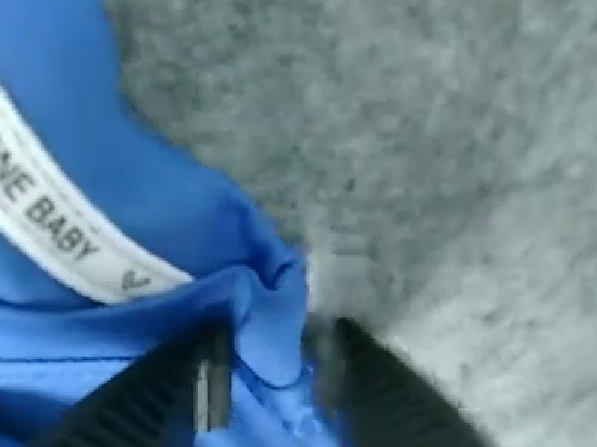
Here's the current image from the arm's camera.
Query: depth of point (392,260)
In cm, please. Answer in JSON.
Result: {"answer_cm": 11.9}
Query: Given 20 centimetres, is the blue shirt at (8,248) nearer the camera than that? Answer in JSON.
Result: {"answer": true}
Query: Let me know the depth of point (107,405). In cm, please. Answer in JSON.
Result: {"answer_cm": 10.1}
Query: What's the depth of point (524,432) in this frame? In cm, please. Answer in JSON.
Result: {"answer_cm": 14.1}
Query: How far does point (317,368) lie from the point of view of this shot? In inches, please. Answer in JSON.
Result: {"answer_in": 4.7}
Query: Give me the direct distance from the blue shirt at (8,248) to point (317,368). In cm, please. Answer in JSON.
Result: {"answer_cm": 5.6}
